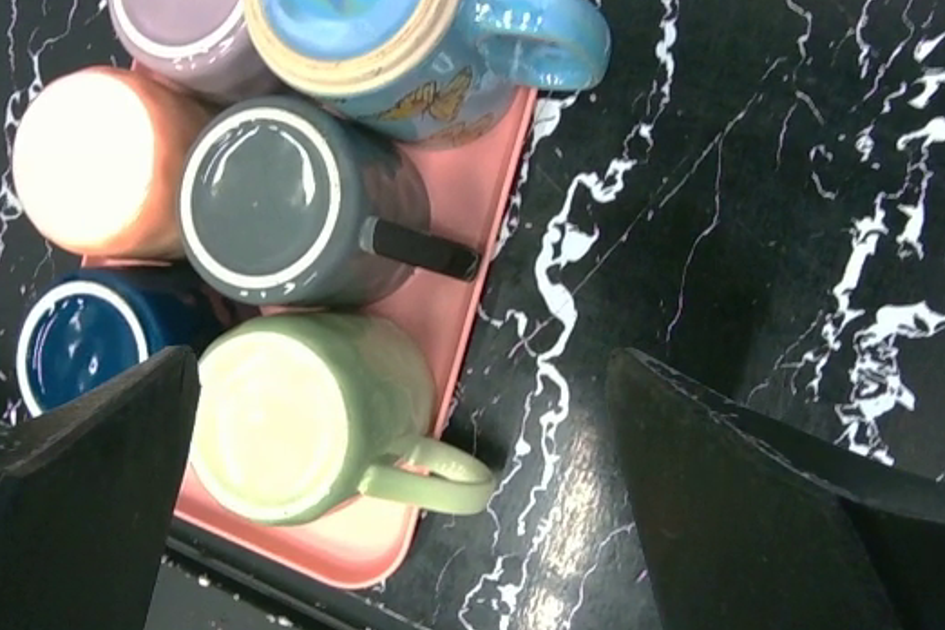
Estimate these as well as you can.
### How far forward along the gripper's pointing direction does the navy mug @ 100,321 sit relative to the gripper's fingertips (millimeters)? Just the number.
96

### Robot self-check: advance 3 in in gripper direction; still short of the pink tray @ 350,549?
no

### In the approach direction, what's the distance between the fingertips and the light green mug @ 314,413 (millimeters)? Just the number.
47

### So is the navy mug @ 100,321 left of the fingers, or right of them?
left

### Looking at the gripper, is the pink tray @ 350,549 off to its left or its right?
left

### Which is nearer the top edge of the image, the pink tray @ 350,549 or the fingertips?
the fingertips

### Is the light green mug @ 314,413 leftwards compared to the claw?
yes

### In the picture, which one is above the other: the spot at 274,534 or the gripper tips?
the gripper tips

